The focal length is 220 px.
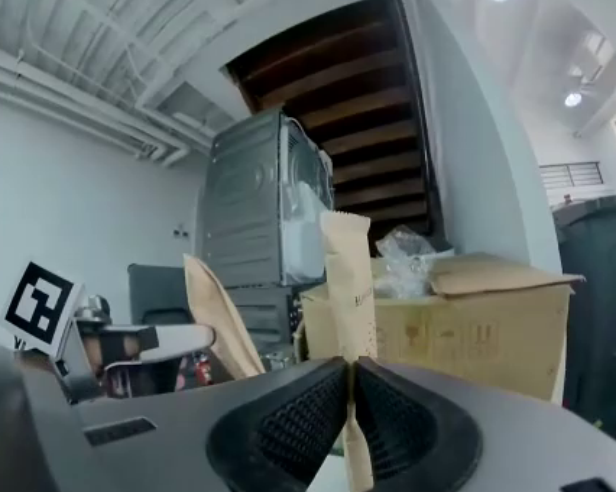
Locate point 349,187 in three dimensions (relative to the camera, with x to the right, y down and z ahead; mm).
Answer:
(396, -586, 2103)

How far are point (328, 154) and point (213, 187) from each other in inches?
42.89

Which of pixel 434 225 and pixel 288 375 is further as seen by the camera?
pixel 434 225

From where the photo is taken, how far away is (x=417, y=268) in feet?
1.509

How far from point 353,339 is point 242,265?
2.854 ft

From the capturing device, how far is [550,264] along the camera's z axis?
13.84 inches

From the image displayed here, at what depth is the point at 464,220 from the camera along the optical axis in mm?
1070

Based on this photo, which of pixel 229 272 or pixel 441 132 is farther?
pixel 441 132

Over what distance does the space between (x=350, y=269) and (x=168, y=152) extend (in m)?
2.685

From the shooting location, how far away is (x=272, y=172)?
0.907 meters

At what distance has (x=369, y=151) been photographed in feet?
5.677

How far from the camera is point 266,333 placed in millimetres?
831

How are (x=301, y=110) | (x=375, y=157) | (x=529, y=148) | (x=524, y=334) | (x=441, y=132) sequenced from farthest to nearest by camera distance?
(x=375, y=157)
(x=301, y=110)
(x=441, y=132)
(x=529, y=148)
(x=524, y=334)

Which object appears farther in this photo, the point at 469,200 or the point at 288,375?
the point at 469,200

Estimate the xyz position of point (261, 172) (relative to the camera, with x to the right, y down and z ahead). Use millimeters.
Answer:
(-209, -312, 936)

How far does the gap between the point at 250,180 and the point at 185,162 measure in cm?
208.2

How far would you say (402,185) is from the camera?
1.893 m

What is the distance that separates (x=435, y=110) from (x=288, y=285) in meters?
1.631

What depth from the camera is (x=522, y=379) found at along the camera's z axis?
224 mm

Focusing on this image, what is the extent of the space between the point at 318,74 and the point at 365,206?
1.298 metres

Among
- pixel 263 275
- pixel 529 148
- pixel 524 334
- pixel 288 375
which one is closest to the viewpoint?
pixel 288 375

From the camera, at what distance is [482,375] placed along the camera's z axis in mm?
262

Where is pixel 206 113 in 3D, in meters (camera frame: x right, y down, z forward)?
(-1.010, -1.227, 1.884)
